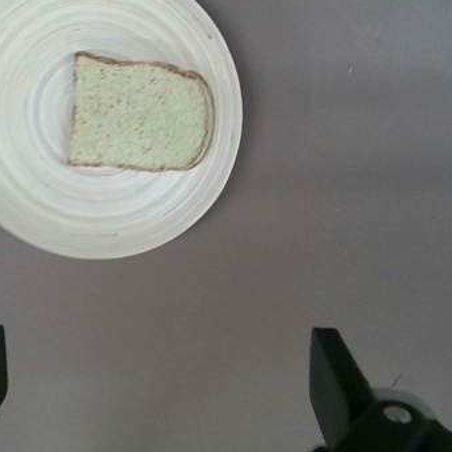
Q: how far are the fingertips from the plate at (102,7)? Report lengths in centimeters. Answer: ~41.6 cm
